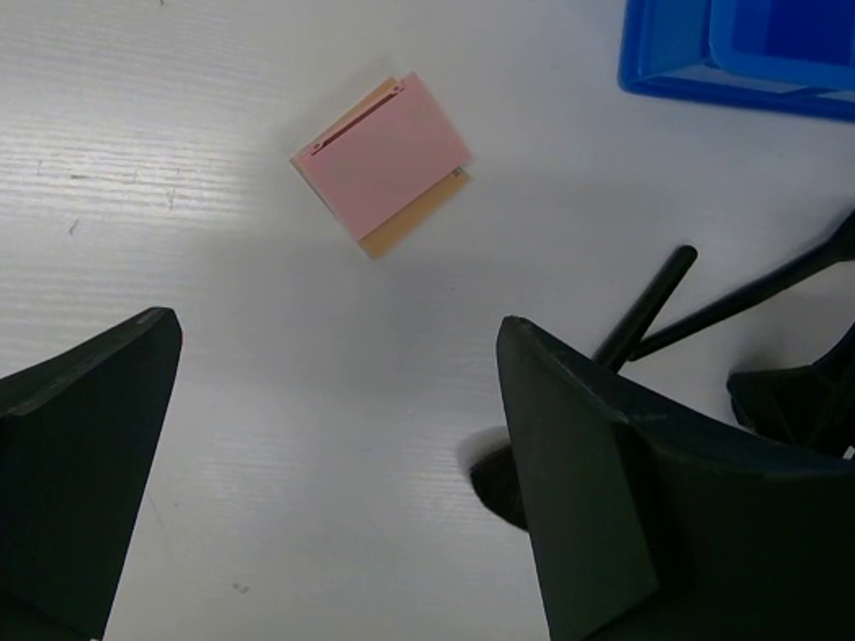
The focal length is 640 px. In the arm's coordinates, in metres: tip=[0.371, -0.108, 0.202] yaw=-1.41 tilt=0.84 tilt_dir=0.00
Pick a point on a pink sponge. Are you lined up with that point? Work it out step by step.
Pink sponge: pixel (381, 164)
Going straight down, the gripper lands at: (287, 267)
Offset right in the image ≈ 0.045 m
Offset up in the image ≈ 0.051 m
Image right, in the arm's axes = (cos(yaw), sin(yaw)) = (cos(-1.41), sin(-1.41)) = (0.160, -0.987)
Image up, in the arm's axes = (-sin(yaw), cos(yaw)) = (0.987, 0.160)
Move = offset right × image right + offset up × image up = 0.045 × (0.160, -0.987) + 0.051 × (0.987, 0.160) = (0.058, -0.036) m
New position = tip + move = (0.371, -0.108) + (0.058, -0.036) = (0.429, -0.144) m
Distance to move = √(0.058² + (-0.036)²) = 0.068 m
Lined up (within 0.02 m)? 0.068 ≥ 0.02, so no
